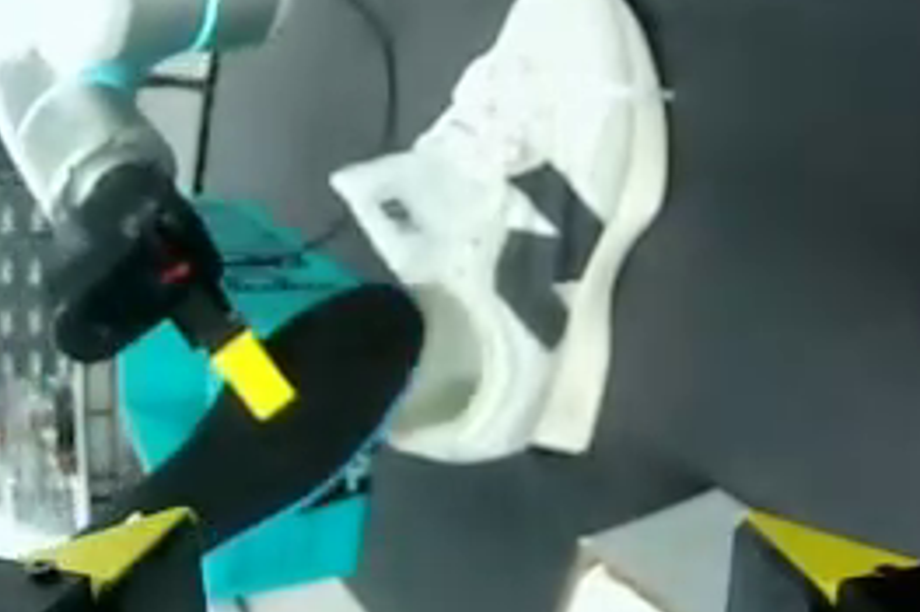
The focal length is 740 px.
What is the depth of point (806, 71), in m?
0.323
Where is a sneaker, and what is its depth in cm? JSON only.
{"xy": [519, 211], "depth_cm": 37.8}
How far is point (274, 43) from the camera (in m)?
0.867
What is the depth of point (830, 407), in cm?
30.9
